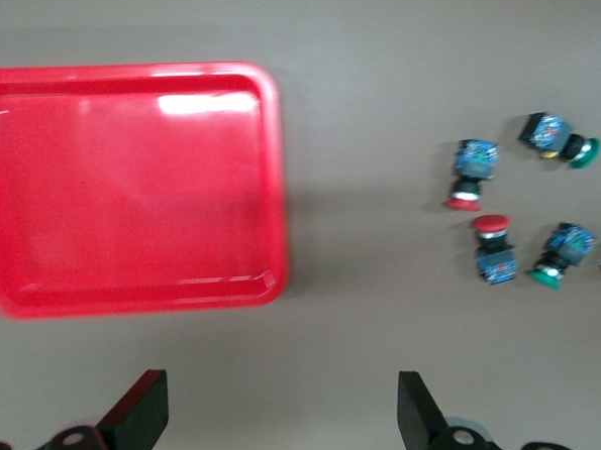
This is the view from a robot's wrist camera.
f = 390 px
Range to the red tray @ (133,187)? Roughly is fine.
approximately 44 centimeters
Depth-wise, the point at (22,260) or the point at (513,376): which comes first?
the point at (22,260)
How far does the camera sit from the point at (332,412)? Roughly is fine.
approximately 52 centimeters
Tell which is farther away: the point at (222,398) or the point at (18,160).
the point at (222,398)
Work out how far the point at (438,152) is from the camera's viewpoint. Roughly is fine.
approximately 45 centimeters
